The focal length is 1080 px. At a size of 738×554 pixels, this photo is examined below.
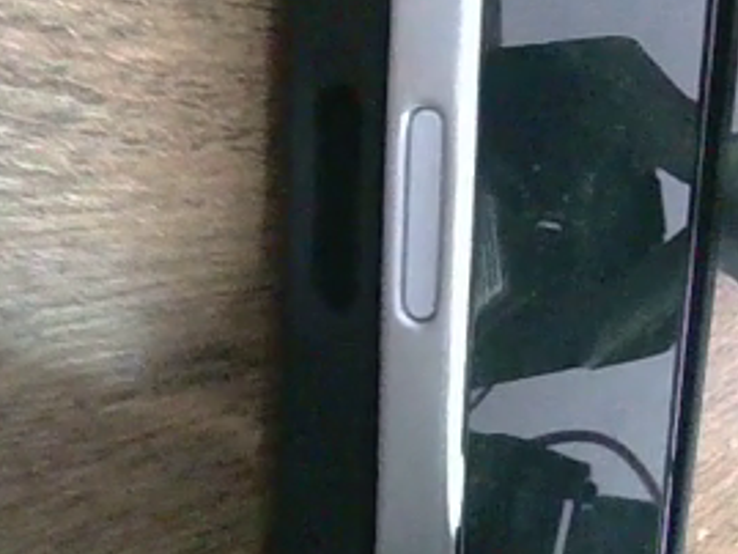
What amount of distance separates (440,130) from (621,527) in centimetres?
5.6

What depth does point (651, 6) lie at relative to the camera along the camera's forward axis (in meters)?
0.106

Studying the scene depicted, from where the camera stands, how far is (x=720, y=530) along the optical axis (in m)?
0.202

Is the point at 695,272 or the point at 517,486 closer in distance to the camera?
the point at 517,486

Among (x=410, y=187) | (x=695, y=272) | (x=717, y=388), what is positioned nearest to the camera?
(x=410, y=187)

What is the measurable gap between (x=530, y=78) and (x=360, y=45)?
0.048 feet

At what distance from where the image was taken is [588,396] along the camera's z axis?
0.348ft

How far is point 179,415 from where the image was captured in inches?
3.74

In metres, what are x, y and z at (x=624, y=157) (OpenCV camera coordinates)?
(0.025, -0.012, 0.105)

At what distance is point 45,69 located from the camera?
0.261ft

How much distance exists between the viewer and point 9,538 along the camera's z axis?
84 millimetres

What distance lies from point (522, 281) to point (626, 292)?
22mm

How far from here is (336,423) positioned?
0.315 feet

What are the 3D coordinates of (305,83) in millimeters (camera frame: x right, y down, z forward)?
(-5, -17, 94)

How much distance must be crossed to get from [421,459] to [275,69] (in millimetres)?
37

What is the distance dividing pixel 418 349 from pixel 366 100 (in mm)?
20

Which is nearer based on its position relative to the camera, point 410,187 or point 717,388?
point 410,187

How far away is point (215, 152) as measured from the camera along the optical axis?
0.093 meters

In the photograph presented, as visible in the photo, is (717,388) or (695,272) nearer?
(695,272)

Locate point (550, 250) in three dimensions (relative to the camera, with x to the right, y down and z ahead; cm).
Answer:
(1.6, -0.2, 9.6)

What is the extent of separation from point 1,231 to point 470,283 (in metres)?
0.035

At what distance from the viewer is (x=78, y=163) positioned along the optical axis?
0.272ft

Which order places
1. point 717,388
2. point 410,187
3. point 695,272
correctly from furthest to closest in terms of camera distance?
1. point 717,388
2. point 695,272
3. point 410,187
